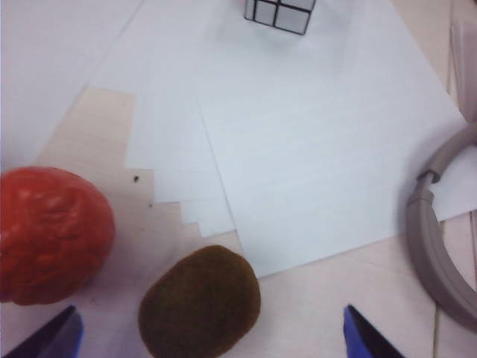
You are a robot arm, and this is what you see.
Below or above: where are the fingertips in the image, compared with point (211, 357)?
Above

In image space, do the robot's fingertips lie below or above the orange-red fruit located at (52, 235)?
Below

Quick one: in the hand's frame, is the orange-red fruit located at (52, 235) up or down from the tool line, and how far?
2.7 cm down

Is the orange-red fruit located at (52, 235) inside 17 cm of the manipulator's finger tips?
Yep

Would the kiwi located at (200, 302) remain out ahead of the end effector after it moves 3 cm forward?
Yep

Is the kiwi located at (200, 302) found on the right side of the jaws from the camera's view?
Nope

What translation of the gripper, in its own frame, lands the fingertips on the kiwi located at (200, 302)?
1.4 cm left, 6.6 cm down, 5.4 cm forward

